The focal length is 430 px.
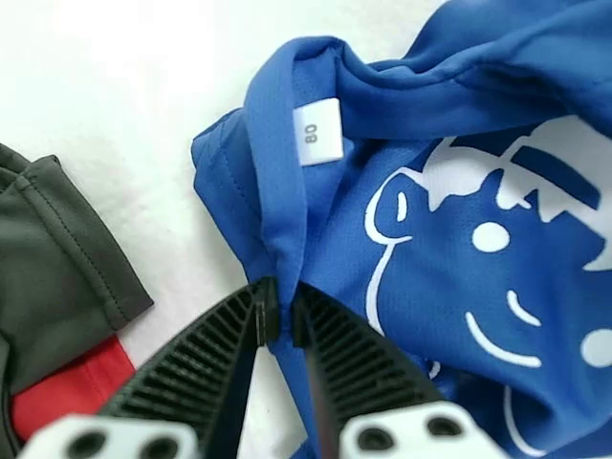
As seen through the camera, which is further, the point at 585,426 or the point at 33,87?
the point at 33,87

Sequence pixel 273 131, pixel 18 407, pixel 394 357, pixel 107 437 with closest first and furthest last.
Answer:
pixel 107 437, pixel 394 357, pixel 273 131, pixel 18 407

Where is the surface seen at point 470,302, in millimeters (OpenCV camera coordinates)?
(55, 25, 145)

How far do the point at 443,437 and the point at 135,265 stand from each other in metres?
0.155

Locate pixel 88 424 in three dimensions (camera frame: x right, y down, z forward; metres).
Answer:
(-0.037, 0.033, 0.073)

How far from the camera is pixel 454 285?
0.484 feet

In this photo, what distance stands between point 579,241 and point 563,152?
3.0cm

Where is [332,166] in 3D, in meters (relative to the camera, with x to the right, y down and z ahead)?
(0.009, -0.021, 0.147)

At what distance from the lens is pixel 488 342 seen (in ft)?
0.460

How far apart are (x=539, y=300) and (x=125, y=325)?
167mm

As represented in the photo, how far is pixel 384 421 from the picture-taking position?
0.247 feet

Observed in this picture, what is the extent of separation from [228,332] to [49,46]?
175 mm

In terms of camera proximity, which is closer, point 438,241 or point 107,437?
point 107,437

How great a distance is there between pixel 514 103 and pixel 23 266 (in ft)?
0.632

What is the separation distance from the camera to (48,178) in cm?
18.3

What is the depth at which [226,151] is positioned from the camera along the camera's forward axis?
153 millimetres

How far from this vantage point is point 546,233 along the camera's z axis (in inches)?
5.72

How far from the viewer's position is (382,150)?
0.510 ft

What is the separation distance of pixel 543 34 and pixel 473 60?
0.020 m

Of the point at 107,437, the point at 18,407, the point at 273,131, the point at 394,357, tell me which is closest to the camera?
the point at 107,437

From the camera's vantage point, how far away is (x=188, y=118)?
183mm

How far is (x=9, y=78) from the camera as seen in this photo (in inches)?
8.09
